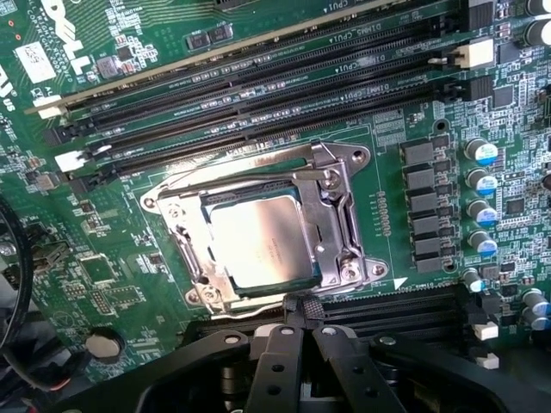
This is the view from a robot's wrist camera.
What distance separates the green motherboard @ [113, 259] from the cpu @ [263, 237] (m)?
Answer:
0.083 m
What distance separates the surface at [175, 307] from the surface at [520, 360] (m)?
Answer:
0.178 m
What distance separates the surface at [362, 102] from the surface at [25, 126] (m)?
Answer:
0.142 m
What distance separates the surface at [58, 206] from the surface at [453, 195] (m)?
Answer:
0.180 m
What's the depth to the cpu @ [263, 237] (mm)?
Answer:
148 mm
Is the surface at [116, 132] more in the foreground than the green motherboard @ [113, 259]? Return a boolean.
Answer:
true
